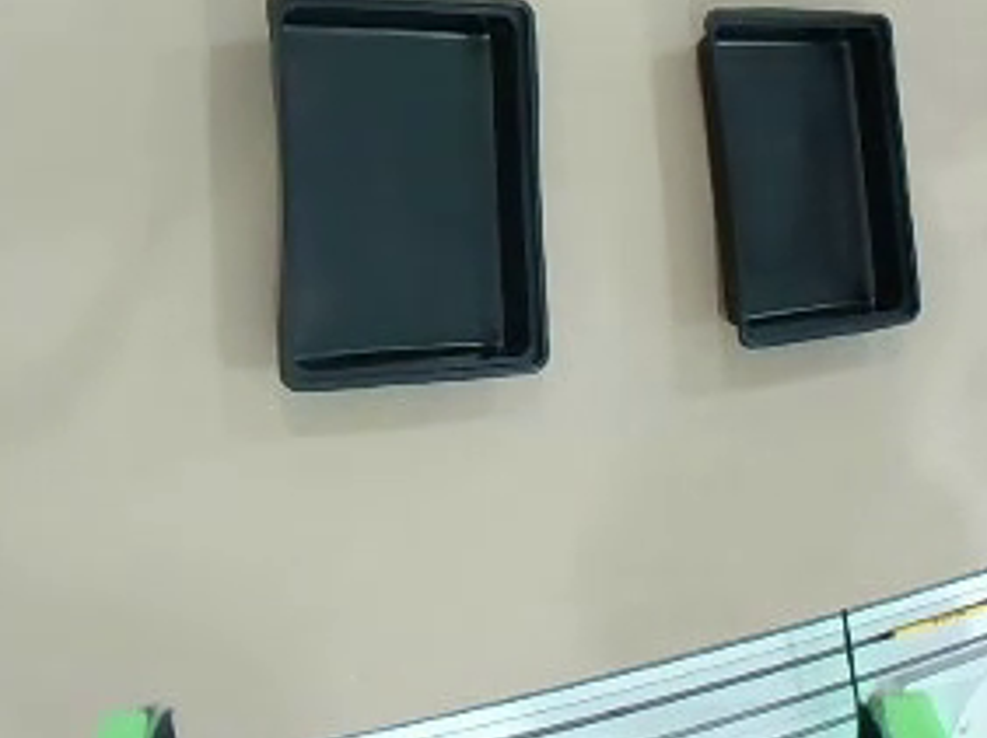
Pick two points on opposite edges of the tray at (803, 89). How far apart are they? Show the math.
Physical span ≈ 19.2 cm
Edges: (794, 11), (825, 339)
Span in pixels = √((825 - 794)² + (339 - 11)²) = 329 px
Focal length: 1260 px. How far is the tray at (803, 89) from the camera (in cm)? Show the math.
Depth = focal length × physical span / span in pixels = 1260 × 19.2 / 329 = 73.5 cm
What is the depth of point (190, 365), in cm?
58.4
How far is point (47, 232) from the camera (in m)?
0.55
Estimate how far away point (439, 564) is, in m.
0.64
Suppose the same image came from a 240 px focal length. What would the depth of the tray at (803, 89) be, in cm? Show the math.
Depth = focal length × physical span / span in pixels = 240 × 19.2 / 329 = 14.0 cm
